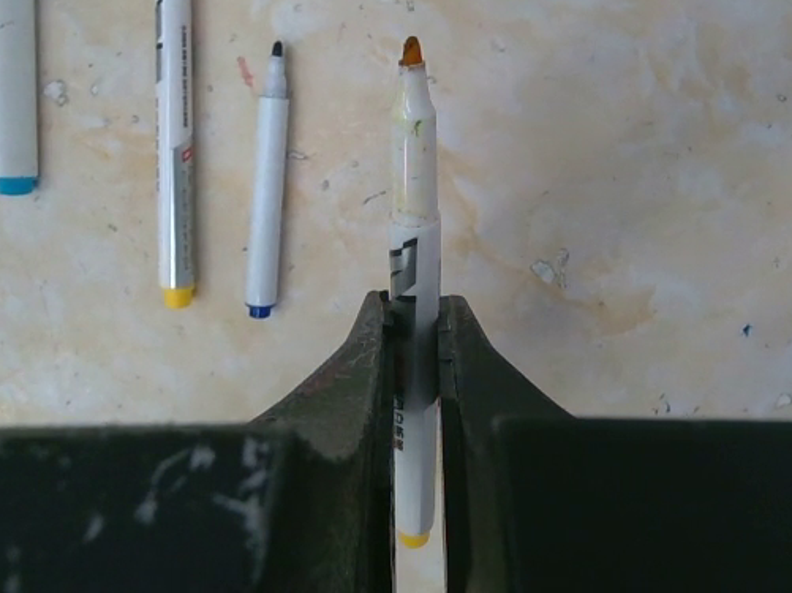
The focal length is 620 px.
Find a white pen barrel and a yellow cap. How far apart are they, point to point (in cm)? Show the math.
White pen barrel: pixel (272, 125), depth ≈ 18.8 cm
Yellow cap: pixel (177, 299), depth ≈ 20.3 cm
Offset across the image ≈ 6.5 cm
Depth offset = 20.3 - 18.8 = 1.5 cm
Distance = sqrt(offset across the image^2 + depth offset^2) = sqrt(6.5^2 + 1.5^2) = 6.7 cm
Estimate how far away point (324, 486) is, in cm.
3.6
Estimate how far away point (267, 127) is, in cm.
18.8
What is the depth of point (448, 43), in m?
0.184
